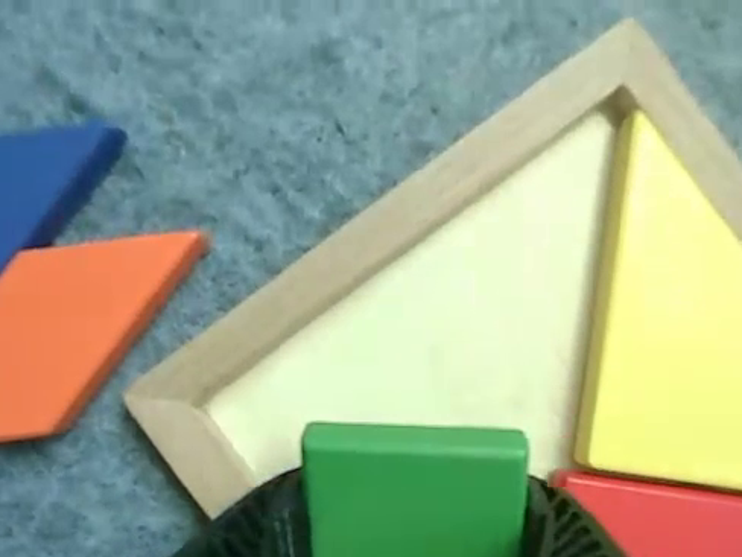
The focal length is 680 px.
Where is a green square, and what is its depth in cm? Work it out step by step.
Position in the image: (415, 525)
Edges: (309, 522), (521, 529)
Size in the image = √((521 − 309)² + (529 − 522)²) = 212 px
Physical size ≈ 3.5 cm
Distance = focal length × physical size / size in the image = 680 × 3.5 / 212 = 11.2 cm
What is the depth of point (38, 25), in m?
0.138
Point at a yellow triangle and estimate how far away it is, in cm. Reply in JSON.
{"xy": [710, 349], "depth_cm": 13.0}
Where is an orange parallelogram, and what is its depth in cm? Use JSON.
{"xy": [52, 343], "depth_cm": 12.8}
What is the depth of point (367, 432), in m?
0.111
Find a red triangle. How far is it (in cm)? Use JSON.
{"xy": [710, 556], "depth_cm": 12.9}
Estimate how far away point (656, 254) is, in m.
0.131
